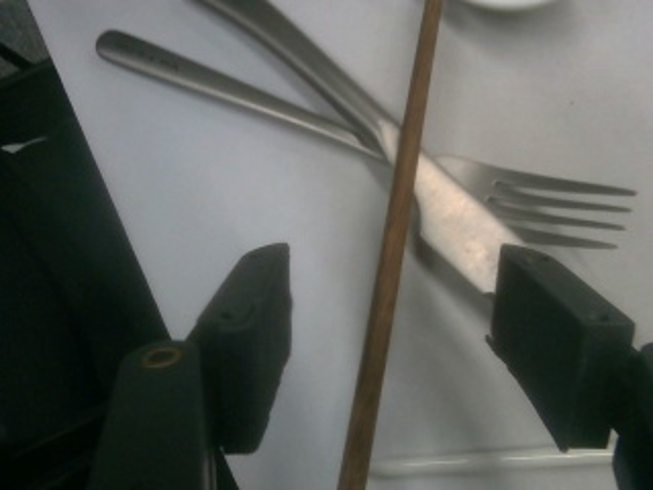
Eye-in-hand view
The range from the camera to point <568, 227> is 13.7cm.
Between point <558, 341> and the steel knife at <451, 219>, the more distant from the lens is the steel knife at <451, 219>.
The distance separating the steel knife at <451, 219> and the fork at <533, 199> is roughly 3.0cm.
